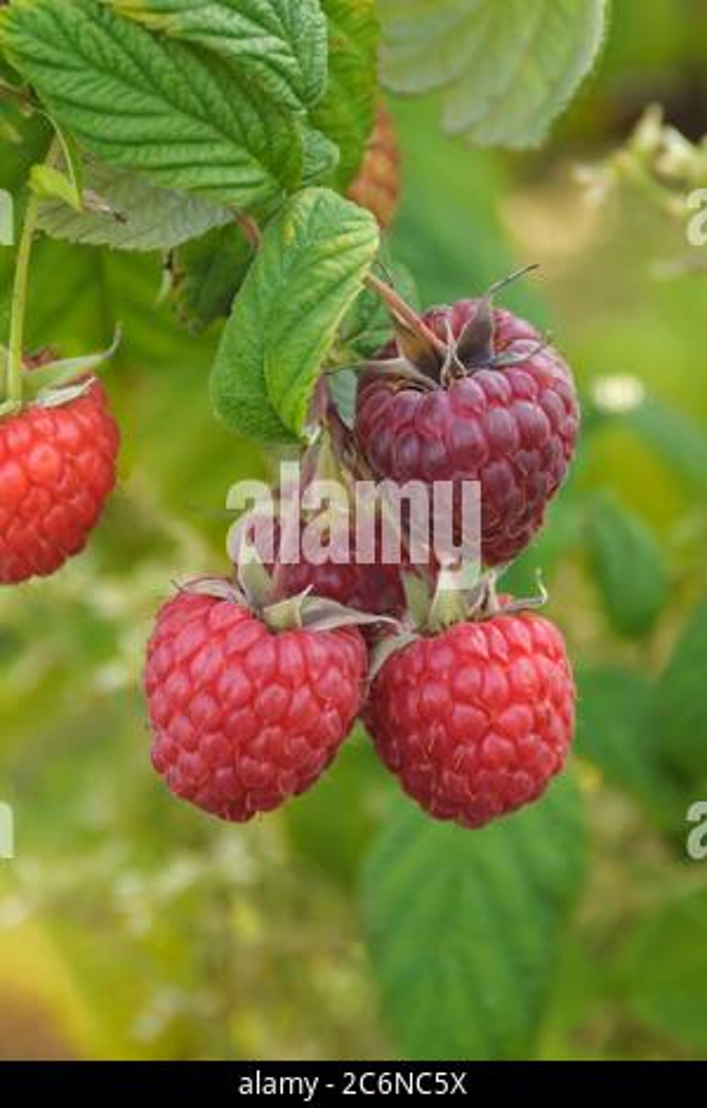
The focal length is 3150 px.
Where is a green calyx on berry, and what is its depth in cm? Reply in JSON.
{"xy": [274, 607], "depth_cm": 29.9}
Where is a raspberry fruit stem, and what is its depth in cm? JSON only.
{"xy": [404, 312], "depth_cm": 29.0}
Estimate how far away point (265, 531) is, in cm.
30.1
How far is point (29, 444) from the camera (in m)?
0.303
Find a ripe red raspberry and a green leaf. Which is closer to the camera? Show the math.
Ripe red raspberry: pixel (479, 423), depth ≈ 29.2 cm
Green leaf: pixel (472, 925), depth ≈ 42.4 cm
Depths: 29.2 < 42.4
Closer to the camera: ripe red raspberry
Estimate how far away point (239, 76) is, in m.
0.289
